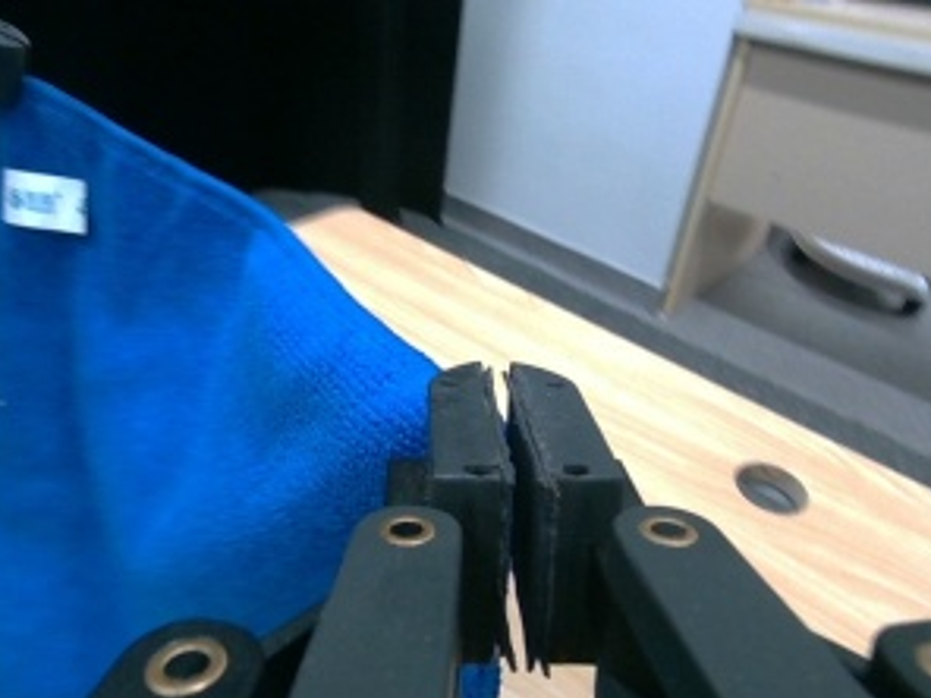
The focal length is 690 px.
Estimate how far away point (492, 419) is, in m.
0.090
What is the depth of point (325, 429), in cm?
11.4
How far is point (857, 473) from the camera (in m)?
0.503
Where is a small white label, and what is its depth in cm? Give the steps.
Pixel: (42, 196)
Edge pixels: (41, 226), (49, 176)
Size in the image = sqrt((49 - 41)**2 + (226 - 176)**2) = 51 px
True size ~ 1.7 cm
Depth = focal length * true size / size in the image = 690 * 1.7 / 51 = 23.0 cm
